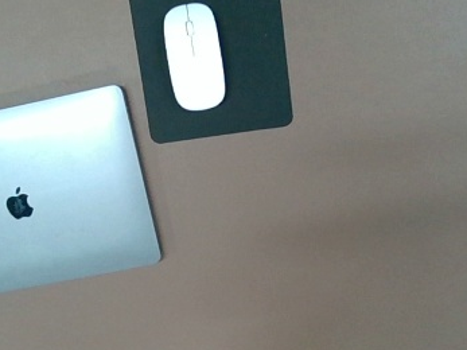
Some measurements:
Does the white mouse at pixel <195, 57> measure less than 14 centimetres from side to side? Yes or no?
yes
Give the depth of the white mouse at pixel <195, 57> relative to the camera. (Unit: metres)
It's 0.565 metres away.
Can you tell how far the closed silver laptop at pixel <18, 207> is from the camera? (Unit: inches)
24.3 inches, roughly.
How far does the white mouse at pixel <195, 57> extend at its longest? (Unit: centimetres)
It comes to about 11.4 centimetres.
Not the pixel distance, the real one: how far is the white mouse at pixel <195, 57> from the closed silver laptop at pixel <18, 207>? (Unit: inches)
roughly 10.7 inches
